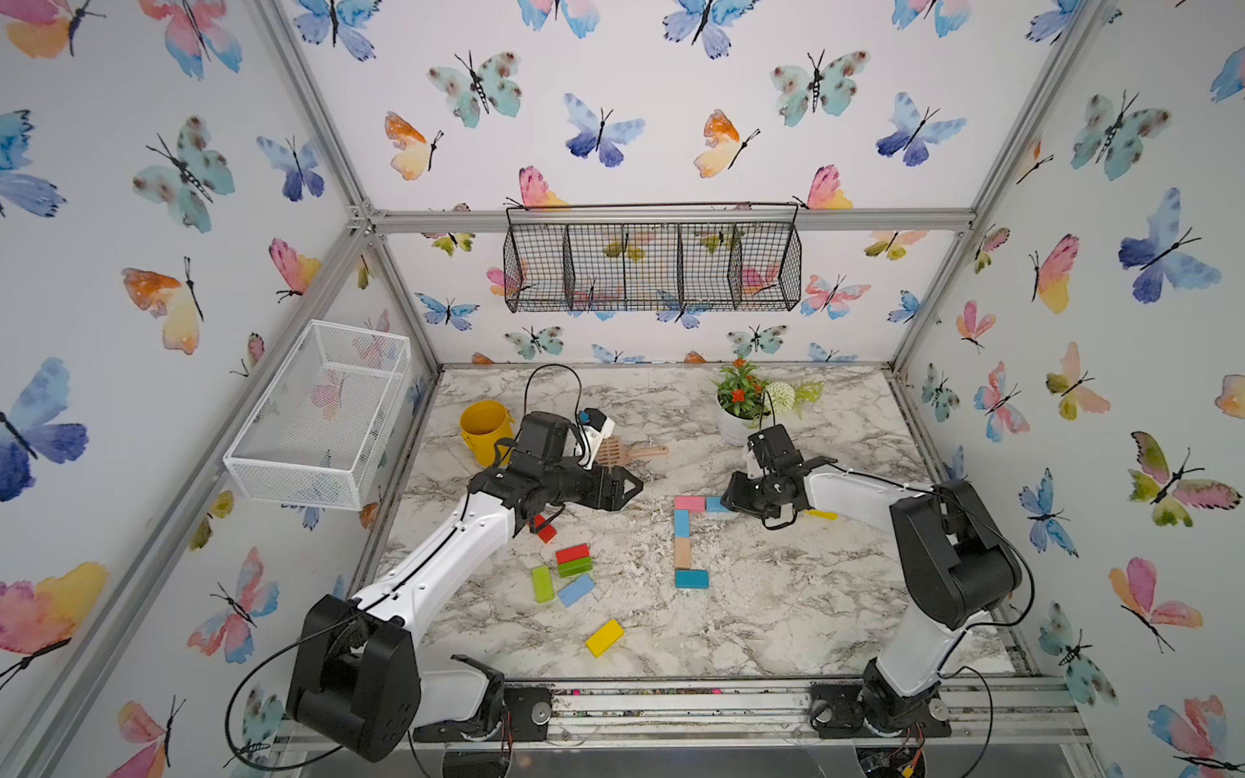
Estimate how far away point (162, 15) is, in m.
0.582
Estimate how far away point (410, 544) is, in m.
0.940
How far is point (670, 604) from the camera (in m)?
0.864
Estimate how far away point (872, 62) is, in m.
0.775
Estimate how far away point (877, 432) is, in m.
1.107
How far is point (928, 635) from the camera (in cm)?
55.1
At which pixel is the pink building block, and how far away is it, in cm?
(695, 504), 97.9 cm
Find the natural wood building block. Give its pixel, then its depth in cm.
(683, 546), 92.3 cm
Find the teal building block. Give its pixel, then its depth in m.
(685, 579), 0.896 m
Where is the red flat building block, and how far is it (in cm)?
(576, 552), 92.5 cm
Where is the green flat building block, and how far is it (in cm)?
(577, 566), 88.7 cm
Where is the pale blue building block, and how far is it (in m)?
(579, 589), 0.880 m
